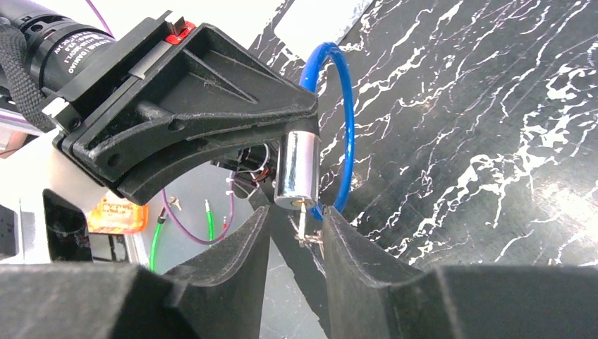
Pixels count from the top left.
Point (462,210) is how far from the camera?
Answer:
15.2 inches.
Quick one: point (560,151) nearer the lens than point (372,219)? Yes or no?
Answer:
Yes.
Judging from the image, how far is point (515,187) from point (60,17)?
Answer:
17.6 inches.
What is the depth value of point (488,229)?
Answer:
14.3 inches.
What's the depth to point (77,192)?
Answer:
6.7 inches.
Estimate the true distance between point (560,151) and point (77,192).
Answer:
17.7 inches.
